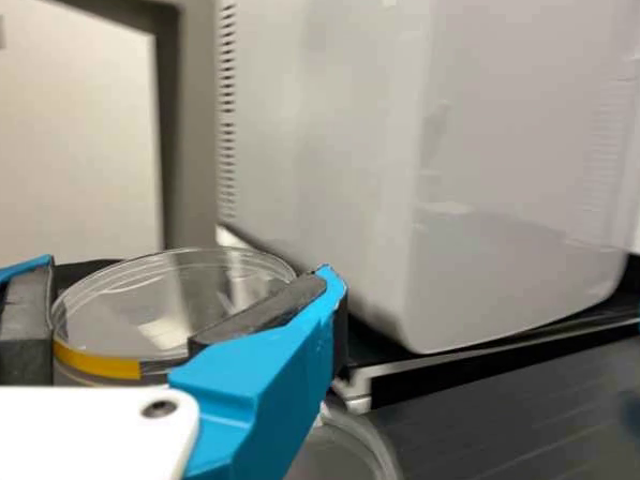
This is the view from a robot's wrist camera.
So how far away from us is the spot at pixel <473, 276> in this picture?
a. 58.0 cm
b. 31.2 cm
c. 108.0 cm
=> b
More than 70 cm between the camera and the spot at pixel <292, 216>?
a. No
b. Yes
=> a
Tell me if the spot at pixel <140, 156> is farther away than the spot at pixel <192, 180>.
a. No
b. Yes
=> b
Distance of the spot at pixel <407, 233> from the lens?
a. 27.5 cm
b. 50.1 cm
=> a
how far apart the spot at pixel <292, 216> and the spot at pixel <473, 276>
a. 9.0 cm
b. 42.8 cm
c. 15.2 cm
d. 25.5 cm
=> c
